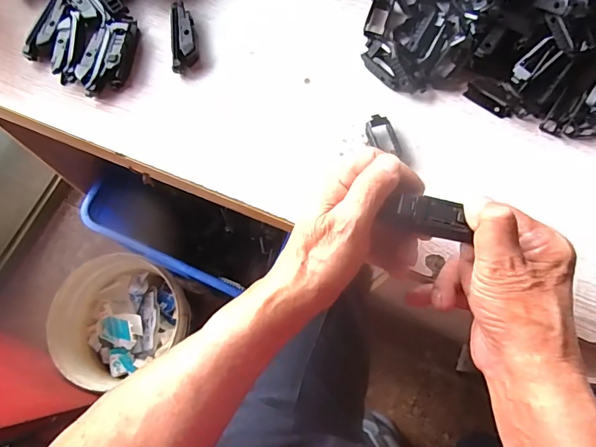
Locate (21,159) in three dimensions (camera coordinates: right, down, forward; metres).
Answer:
(-0.699, -0.163, 1.032)

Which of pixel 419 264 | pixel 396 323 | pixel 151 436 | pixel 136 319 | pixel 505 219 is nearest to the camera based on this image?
pixel 505 219

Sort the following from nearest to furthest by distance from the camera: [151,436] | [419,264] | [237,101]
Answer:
[151,436] < [419,264] < [237,101]

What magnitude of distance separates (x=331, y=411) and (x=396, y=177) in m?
0.36

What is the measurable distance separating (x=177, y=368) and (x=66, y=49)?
31.5cm

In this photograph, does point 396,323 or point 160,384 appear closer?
point 160,384

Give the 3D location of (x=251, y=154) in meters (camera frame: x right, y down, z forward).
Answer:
(-0.044, -0.064, 0.395)

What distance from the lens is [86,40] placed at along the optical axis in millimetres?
398

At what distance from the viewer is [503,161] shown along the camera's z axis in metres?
0.39

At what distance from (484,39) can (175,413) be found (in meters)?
0.39

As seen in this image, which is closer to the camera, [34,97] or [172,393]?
[172,393]

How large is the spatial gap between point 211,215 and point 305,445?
65.6 cm

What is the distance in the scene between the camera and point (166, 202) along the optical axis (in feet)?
3.15

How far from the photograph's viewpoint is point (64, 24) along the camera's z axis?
0.40 m

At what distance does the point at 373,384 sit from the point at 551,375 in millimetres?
851

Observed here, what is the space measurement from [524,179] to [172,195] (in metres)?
0.75

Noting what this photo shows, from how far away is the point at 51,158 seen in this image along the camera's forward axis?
0.76 m

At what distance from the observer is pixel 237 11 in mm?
427

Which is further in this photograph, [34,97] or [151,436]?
[34,97]

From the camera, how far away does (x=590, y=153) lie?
399 millimetres

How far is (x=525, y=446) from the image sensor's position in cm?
27.1

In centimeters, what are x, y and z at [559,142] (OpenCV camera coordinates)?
(23.5, -7.5, 40.1)

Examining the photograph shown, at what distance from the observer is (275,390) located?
1.702 feet
